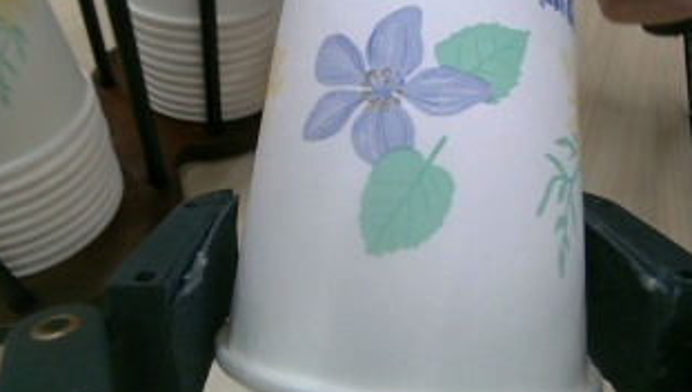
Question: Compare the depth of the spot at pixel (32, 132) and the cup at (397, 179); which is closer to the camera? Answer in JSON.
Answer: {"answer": "cup at (397, 179)"}

